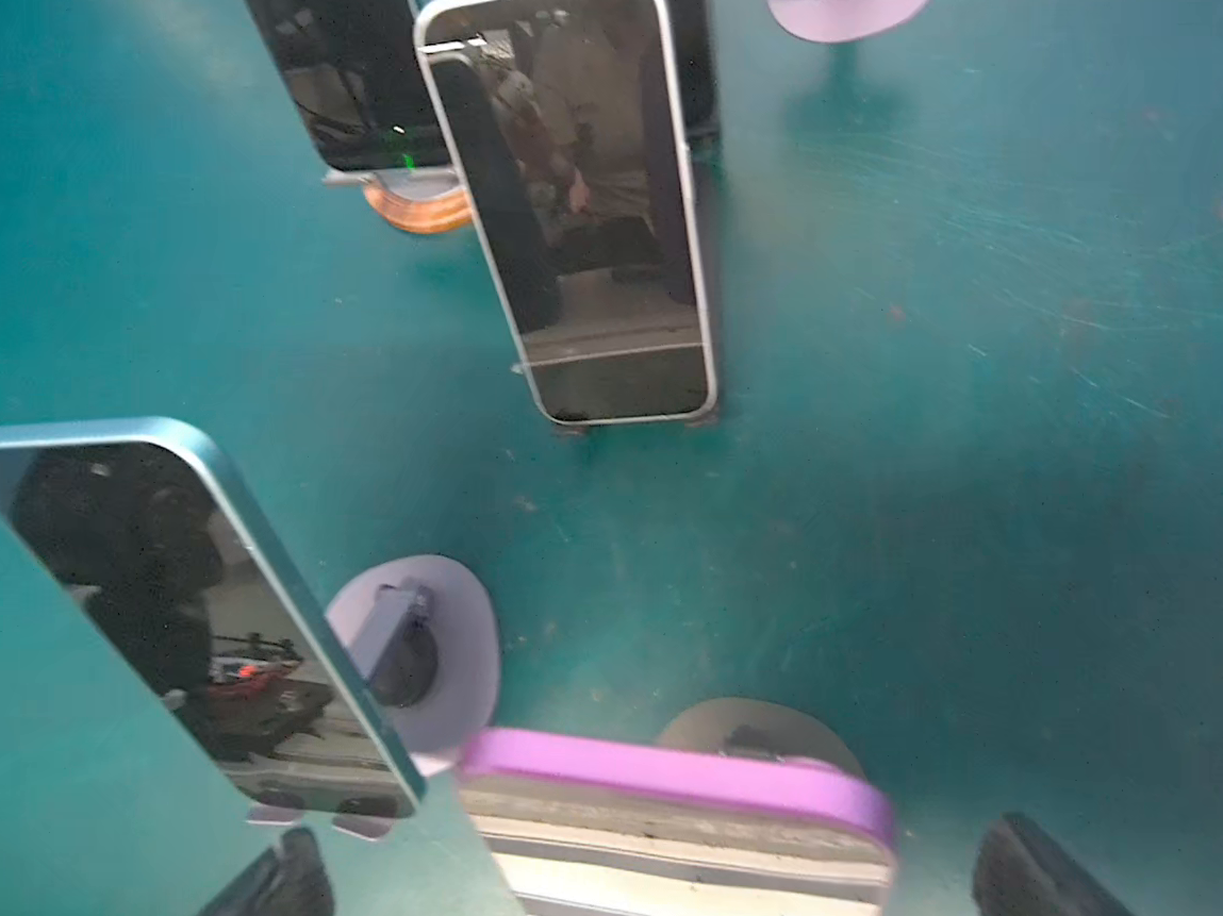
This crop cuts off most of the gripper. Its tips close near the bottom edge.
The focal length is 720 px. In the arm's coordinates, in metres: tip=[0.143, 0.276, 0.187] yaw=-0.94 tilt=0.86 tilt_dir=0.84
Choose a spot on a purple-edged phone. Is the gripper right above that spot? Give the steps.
Purple-edged phone: pixel (682, 884)
Where the gripper would land: (661, 846)
Error right in the image ≈ 0.000 m
Error up in the image ≈ -0.007 m
Image right, in the arm's axes = (cos(yaw), sin(yaw)) = (cos(-0.94), sin(-0.94)) = (0.590, -0.808)
Image up, in the arm's axes = (-sin(yaw), cos(yaw)) = (0.808, 0.590)
Move = error right × image right + error up × image up = 0.000 × (0.590, -0.808) + (-0.007) × (0.808, 0.590) = (-0.006, -0.004) m
New position = tip + move = (0.143, 0.276) + (-0.006, -0.004) = (0.137, 0.272) m
Length of the move = √((-0.006)² + (-0.004)²) = 0.007 m
Lined up (within 0.02 m)? 0.007 < 0.02, so yes
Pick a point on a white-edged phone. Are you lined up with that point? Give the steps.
White-edged phone: pixel (583, 199)
Where the gripper would land: (661, 846)
Error right in the image ≈ -0.032 m
Error up in the image ≈ 0.165 m
Image right, in the arm's axes = (cos(yaw), sin(yaw)) = (cos(-0.94), sin(-0.94)) = (0.590, -0.808)
Image up, in the arm's axes = (-sin(yaw), cos(yaw)) = (0.808, 0.590)
Move = error right × image right + error up × image up = -0.032 × (0.590, -0.808) + 0.165 × (0.808, 0.590) = (0.114, 0.123) m
New position = tip + move = (0.143, 0.276) + (0.114, 0.123) = (0.257, 0.399) m
Length of the move = √(0.114² + 0.123²) = 0.168 m
Lined up (within 0.02 m)? 0.168 ≥ 0.02, so no
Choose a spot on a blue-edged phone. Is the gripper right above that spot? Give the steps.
Blue-edged phone: pixel (184, 616)
Where the gripper would land: (661, 846)
Error right in the image ≈ -0.134 m
Error up in the image ≈ 0.046 m
Image right, in the arm's axes = (cos(yaw), sin(yaw)) = (cos(-0.94), sin(-0.94)) = (0.590, -0.808)
Image up, in the arm's axes = (-sin(yaw), cos(yaw)) = (0.808, 0.590)
Move = error right × image right + error up × image up = -0.134 × (0.590, -0.808) + 0.046 × (0.808, 0.590) = (-0.042, 0.135) m
New position = tip + move = (0.143, 0.276) + (-0.042, 0.135) = (0.101, 0.411) m
Length of the move = √((-0.042)² + 0.135²) = 0.141 m
Lined up (within 0.02 m)? 0.141 ≥ 0.02, so no
